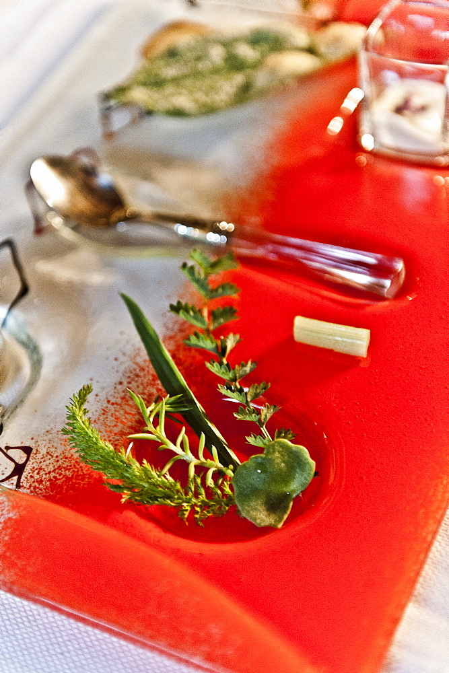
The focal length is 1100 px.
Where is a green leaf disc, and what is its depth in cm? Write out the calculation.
Location: (272, 482)
Opposite edges: (245, 517), (300, 446)
Size in pixels = √((300 − 245)² + (517 − 446)²) = 90 px
Physical size ≈ 2.3 cm
Distance = focal length × physical size ÷ size in pixels = 1100 × 2.3 ÷ 90 = 28.1 cm
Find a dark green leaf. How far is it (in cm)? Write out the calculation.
Location: (178, 384)
Opposite edges: (121, 295), (234, 465)
Size in pixels = √((234 − 121)² + (465 − 295)²) = 204 px
Physical size ≈ 5.7 cm
Distance = focal length × physical size ÷ size in pixels = 1100 × 5.7 ÷ 204 = 30.7 cm
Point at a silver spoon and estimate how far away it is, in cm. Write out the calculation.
Location: (110, 209)
Opposite edges: (32, 177), (401, 285)
Size in pixels = √((401 − 32)² + (285 − 177)²) = 384 px
Physical size ≈ 12.6 cm
Distance = focal length × physical size ÷ size in pixels = 1100 × 12.6 ÷ 384 = 36.1 cm
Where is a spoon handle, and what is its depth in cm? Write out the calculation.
Location: (299, 255)
Opposite edges: (151, 215), (402, 281)
Size in pixels = √((402 − 151)² + (281 − 215)²) = 260 px
Physical size ≈ 8.2 cm
Distance = focal length × physical size ÷ size in pixels = 1100 × 8.2 ÷ 260 = 34.7 cm
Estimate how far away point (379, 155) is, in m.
0.39
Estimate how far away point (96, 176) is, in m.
0.38
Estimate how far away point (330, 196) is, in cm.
37.0
